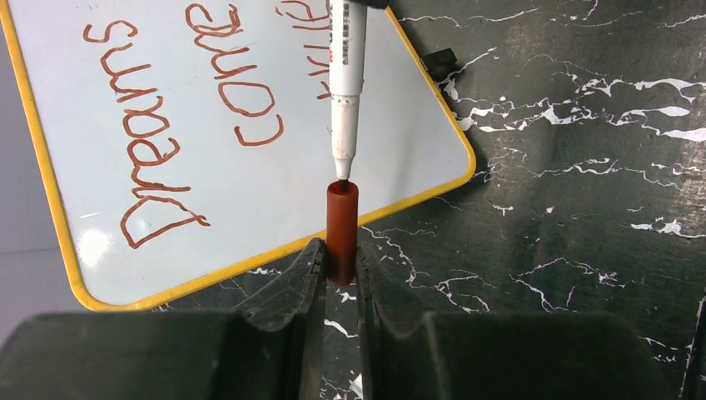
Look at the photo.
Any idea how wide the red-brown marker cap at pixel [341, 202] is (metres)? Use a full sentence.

The red-brown marker cap at pixel [341, 202] measures 0.011 m across.

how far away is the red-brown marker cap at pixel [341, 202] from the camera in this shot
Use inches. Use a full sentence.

Seen from the camera, the red-brown marker cap at pixel [341, 202] lies at a depth of 4.7 in.

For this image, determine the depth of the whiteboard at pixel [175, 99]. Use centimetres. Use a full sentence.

Seen from the camera, the whiteboard at pixel [175, 99] lies at a depth of 23.4 cm.

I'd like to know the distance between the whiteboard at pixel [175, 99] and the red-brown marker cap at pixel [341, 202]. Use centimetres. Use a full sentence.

Taking depth into account, the whiteboard at pixel [175, 99] and the red-brown marker cap at pixel [341, 202] are 17.3 cm apart.

